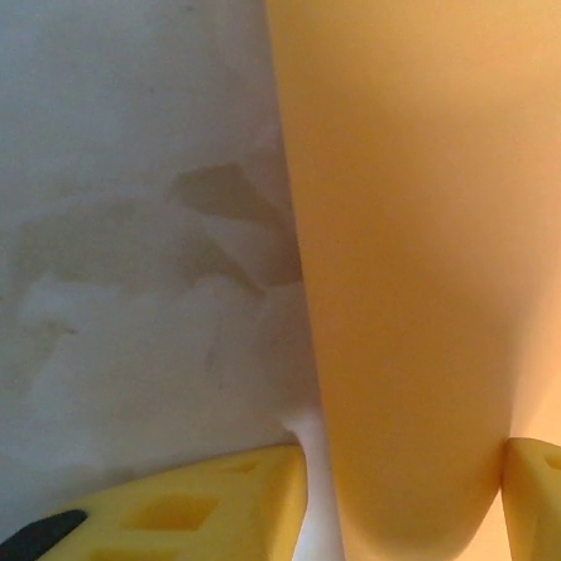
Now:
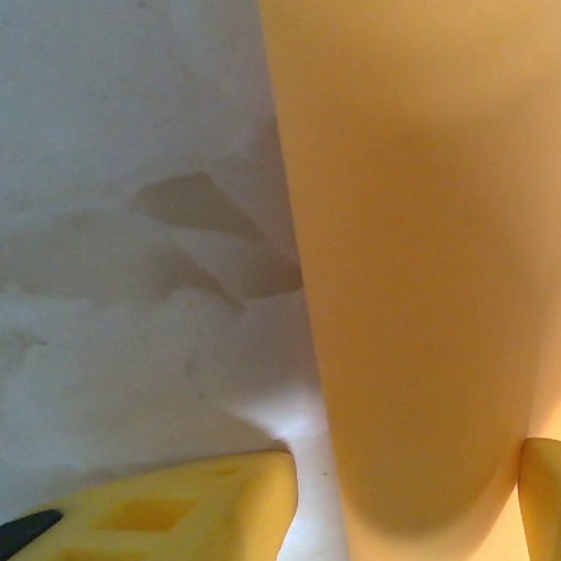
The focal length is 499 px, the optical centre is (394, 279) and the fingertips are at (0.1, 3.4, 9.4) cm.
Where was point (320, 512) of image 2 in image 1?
[326, 510]
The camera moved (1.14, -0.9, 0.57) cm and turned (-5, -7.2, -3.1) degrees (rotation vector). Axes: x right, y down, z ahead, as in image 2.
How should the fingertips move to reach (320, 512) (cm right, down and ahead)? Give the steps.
Same point in image 1: (326, 510)
Lens distortion: small
Without the rotation = (326, 510) rotated by (5, 7.2, 3.1) degrees = (380, 455)
Shift in x = 380 − 320 = 60 px
Pixels from centre = 380 − 394 = -14 px
Depth = (focal length × move right − pixels from centre × move ahead) / shift = (499 × 1.14 − (-14) × 0.57) / 60 = (568.86 − (-7.98)) / 60 = 576.84 / 60 = 9.6 cm
Right of the camera = (x − centre x) × depth / focal length = (320 − 394) × 9.6 / 499 = -1.4 cm
Down from the camera = (y − centre y) × depth / focal length = (512 − 279) × 9.6 / 499 = 4.5 cm
From the fingertips = (right, down, depth) − fingertips = (-1.4, 4.5, 9.6) − (0.1, 3.4, 9.4) = (-1.5, 1.1, 0.2) cm
Would the fingertips close on that exact spot? maybe
